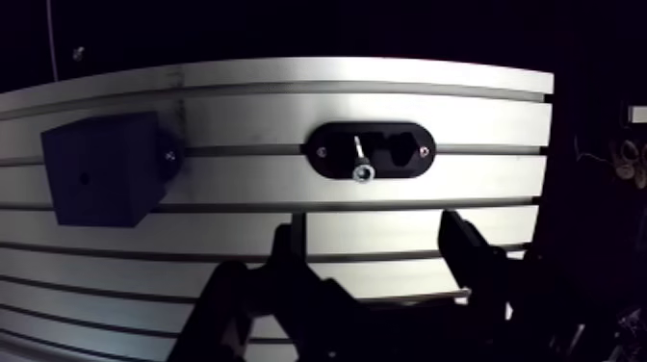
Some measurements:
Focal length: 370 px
Would the left-right distance between the dark block @ [102, 180] and the silver bolt @ [363, 173] start shrinking if the dark block @ [102, 180] rolled toward the left of the picture? Answer in JSON.
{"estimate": "no"}
If the dark block @ [102, 180] and the silver bolt @ [363, 173] swapped places, on which side of the dark block @ [102, 180] would the silver bolt @ [363, 173] then be in the image, left or right? Answer in JSON.
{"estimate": "left"}
